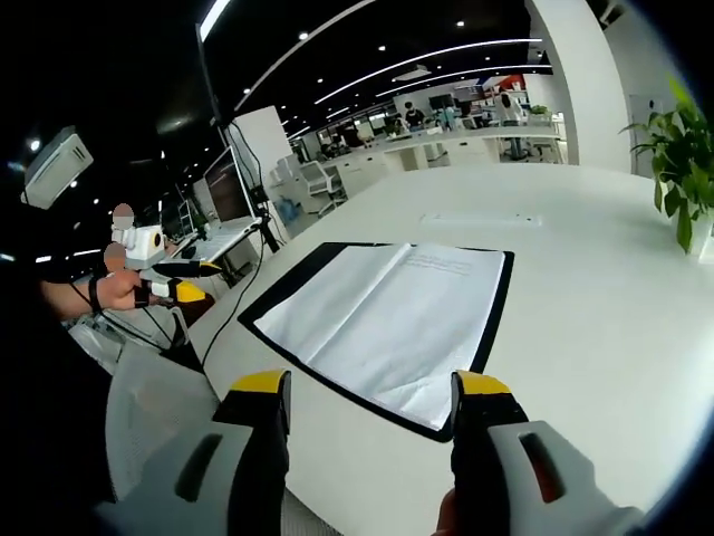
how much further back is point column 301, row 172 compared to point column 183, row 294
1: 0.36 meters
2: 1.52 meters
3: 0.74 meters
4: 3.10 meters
4
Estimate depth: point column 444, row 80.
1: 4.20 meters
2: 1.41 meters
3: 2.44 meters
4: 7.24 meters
1
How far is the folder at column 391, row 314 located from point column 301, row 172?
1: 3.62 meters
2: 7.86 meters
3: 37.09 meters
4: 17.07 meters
1
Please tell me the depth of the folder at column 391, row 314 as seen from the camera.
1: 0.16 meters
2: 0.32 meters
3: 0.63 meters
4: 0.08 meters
2
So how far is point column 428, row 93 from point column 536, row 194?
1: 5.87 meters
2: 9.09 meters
1
